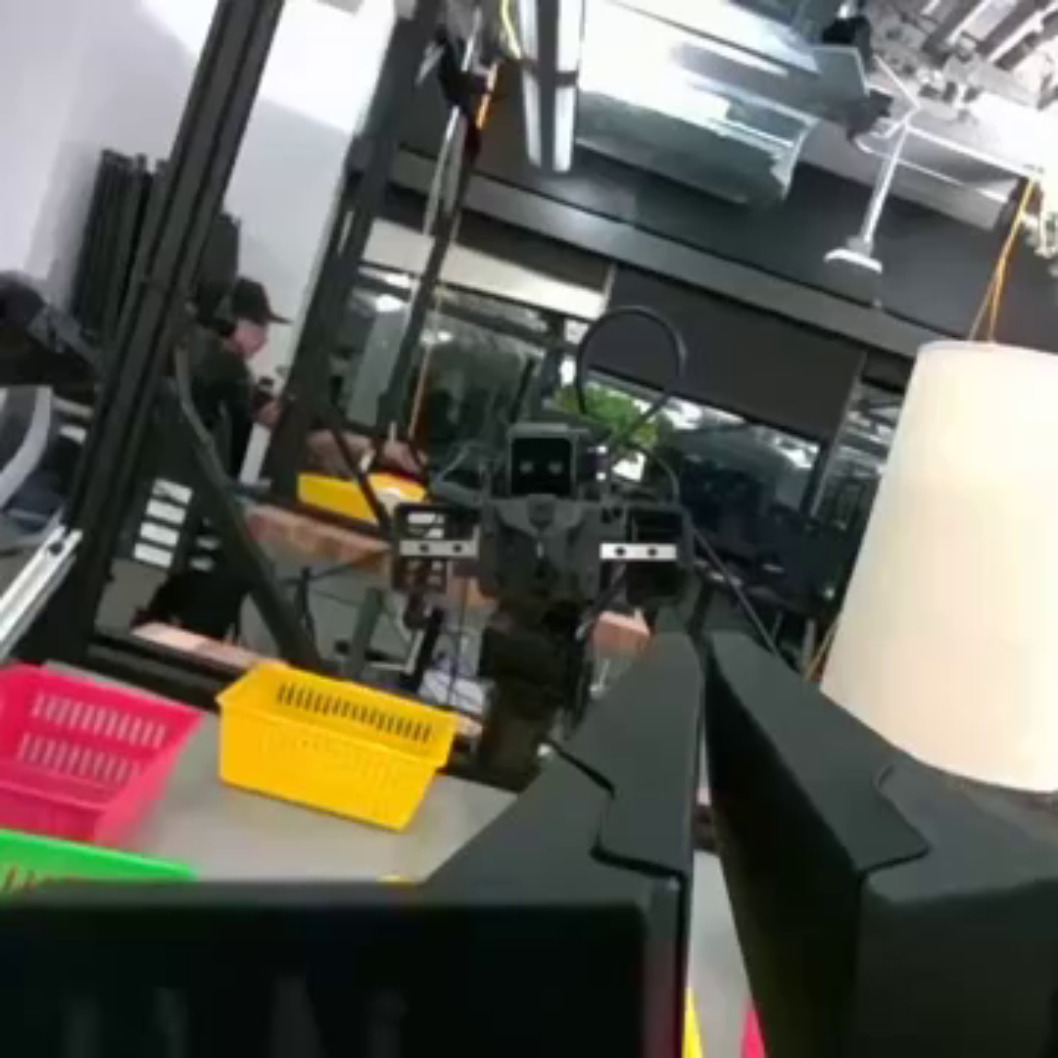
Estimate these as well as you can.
How wide must the gripper open to fit around the yellow basket seen at (336, 747)?
Answer:
5.5 inches
what depth is the yellow basket seen at (336, 747) at
Answer:
24.4 inches
